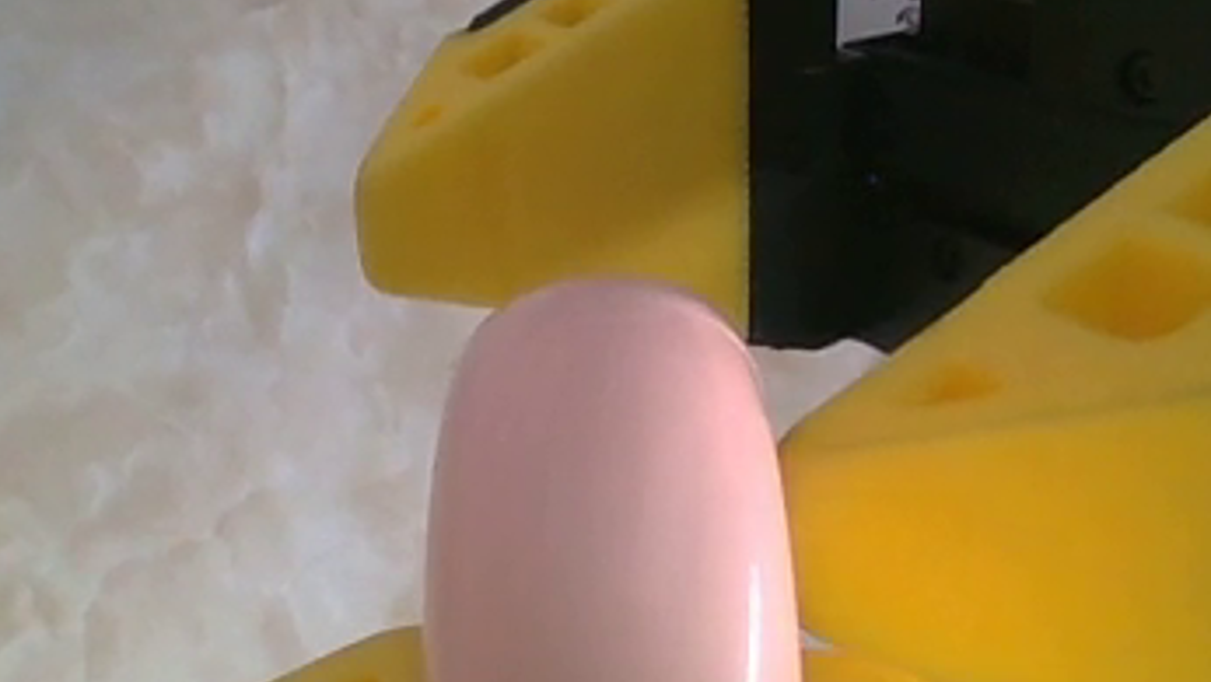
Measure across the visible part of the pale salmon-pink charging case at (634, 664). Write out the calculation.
Actual span ≈ 1.9 cm
Edge pixels: (425, 664), (803, 664)
Span in pixels = 803 - 425 = 378 px
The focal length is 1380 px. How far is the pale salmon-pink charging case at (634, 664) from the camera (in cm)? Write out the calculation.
Depth = focal length · actual span / span in pixels = 1380 · 1.9 / 378 = 6.9 cm
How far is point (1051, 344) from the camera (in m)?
0.09
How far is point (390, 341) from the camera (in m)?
0.39
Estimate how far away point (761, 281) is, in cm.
19.3
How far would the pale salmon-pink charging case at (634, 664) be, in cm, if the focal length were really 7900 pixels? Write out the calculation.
Depth = focal length · actual span / span in pixels = 7900 · 1.9 / 378 = 39.7 cm
